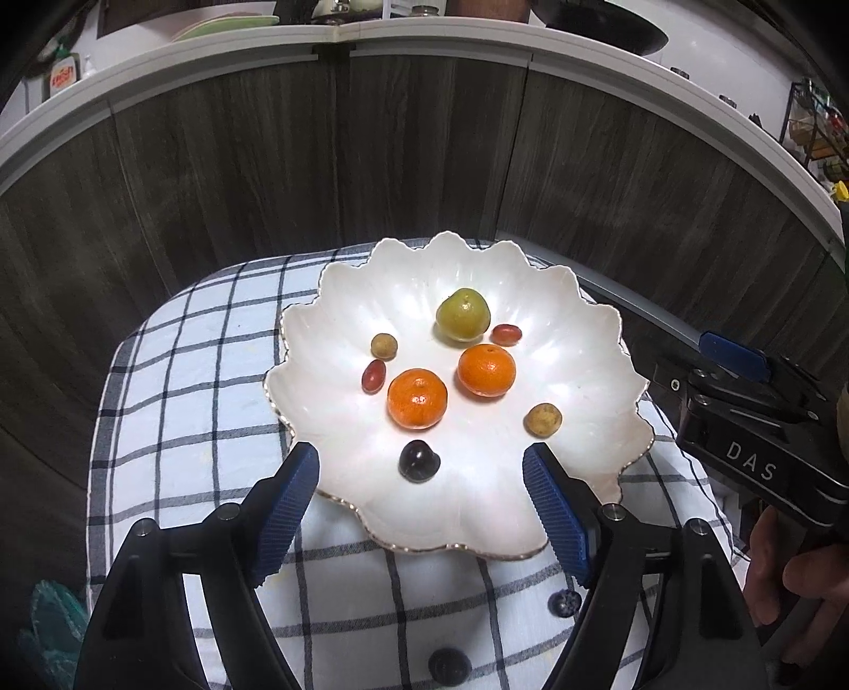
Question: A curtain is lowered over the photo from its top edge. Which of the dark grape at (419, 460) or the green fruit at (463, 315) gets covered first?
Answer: the green fruit

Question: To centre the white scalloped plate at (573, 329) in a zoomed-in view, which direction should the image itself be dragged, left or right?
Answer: left

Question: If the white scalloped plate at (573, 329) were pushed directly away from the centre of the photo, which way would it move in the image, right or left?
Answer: right

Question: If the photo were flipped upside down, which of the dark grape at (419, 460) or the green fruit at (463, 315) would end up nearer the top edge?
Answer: the dark grape

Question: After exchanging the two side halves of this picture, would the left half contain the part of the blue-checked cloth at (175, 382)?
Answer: no

